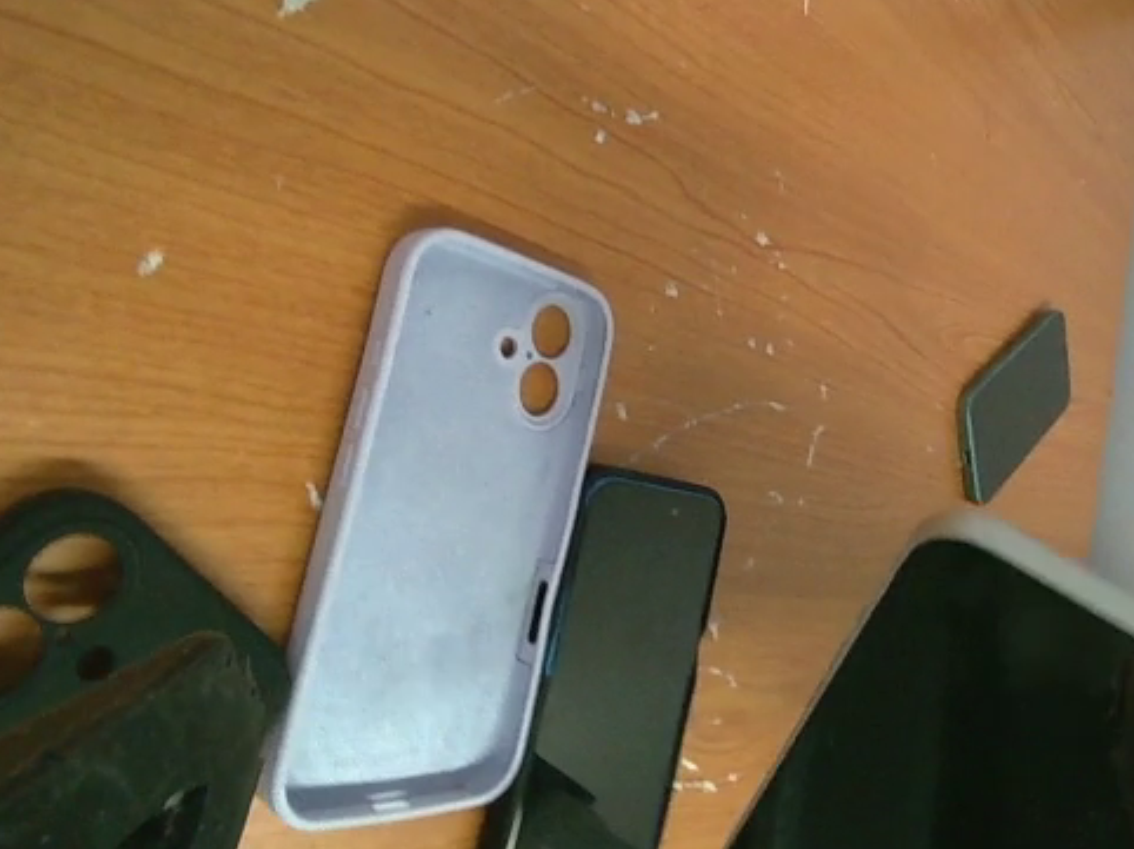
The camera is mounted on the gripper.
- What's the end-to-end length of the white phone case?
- 15.1 centimeters
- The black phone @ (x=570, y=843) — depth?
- 28.6 centimeters
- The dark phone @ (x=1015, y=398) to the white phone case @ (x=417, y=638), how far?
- 41.1 centimeters
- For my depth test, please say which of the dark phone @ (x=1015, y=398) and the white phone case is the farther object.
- The dark phone
